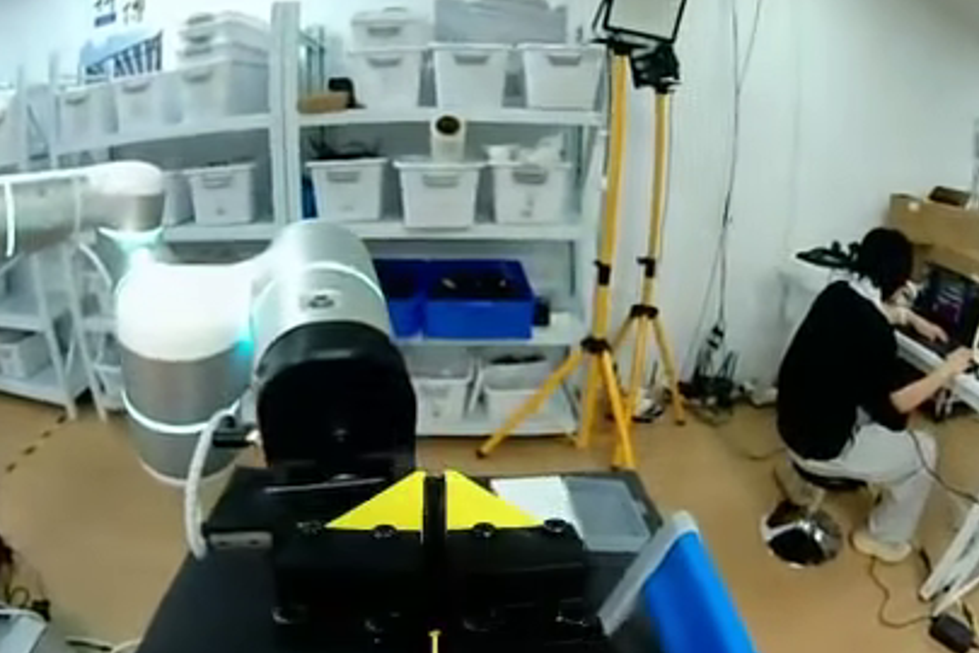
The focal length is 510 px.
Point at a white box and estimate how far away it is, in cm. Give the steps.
Pixel: (349, 185)
Edge pixels: (315, 189), (383, 189)
Apparent size = 383 - 315 = 68 px
True size ≈ 25.2 cm
Depth = focal length · true size / apparent size = 510 · 25.2 / 68 = 189.0 cm
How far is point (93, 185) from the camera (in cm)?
53.7
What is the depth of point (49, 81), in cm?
166.0
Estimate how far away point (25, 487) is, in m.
1.58
